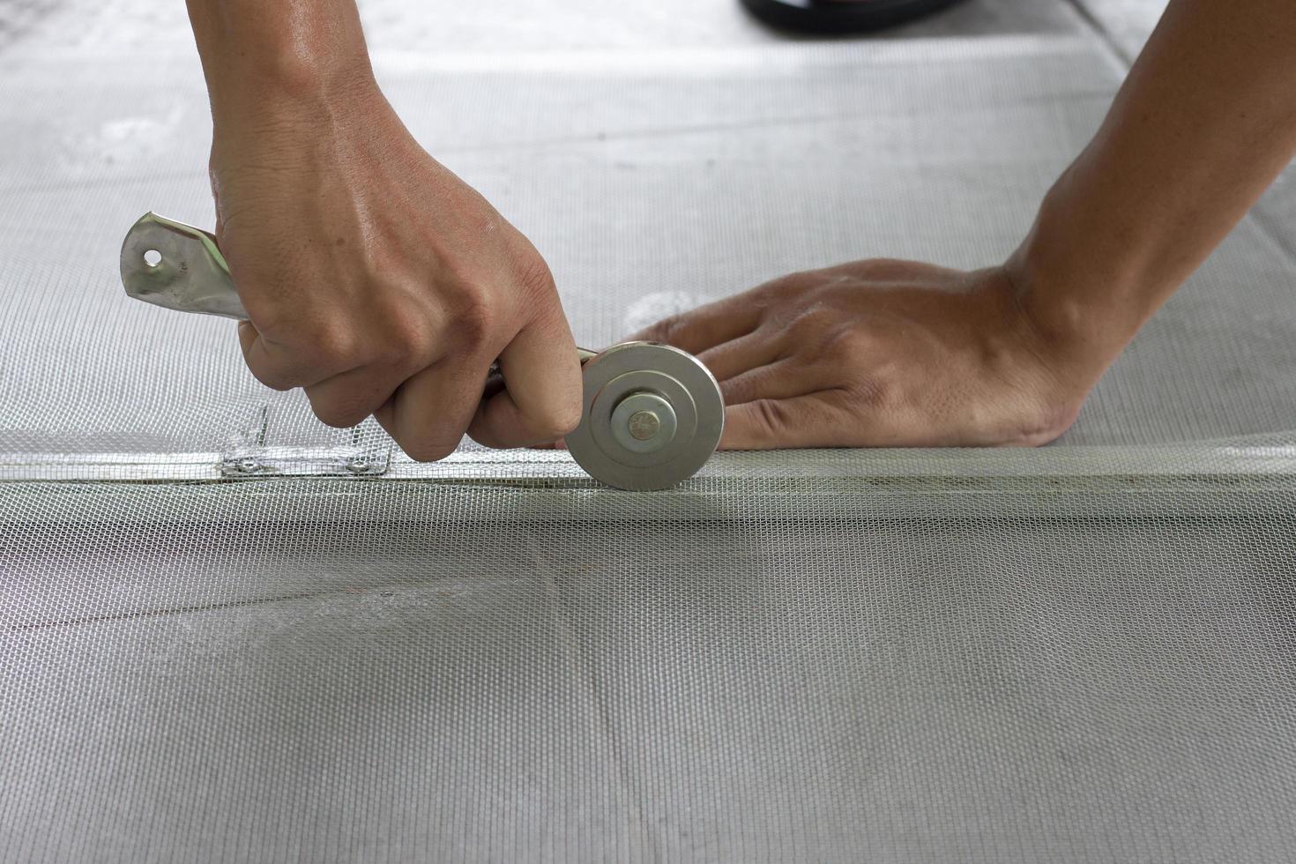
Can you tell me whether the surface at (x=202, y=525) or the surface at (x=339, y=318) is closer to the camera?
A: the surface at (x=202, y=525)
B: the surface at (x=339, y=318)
B: the surface at (x=339, y=318)
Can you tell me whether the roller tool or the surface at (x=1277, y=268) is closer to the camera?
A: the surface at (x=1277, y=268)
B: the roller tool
B: the roller tool
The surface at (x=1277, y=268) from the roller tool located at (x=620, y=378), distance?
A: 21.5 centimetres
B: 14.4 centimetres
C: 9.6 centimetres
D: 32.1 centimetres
D: 32.1 centimetres
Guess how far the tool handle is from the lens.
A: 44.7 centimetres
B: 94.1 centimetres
A: 44.7 centimetres
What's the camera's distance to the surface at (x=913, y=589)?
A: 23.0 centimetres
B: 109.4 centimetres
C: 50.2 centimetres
C: 50.2 centimetres
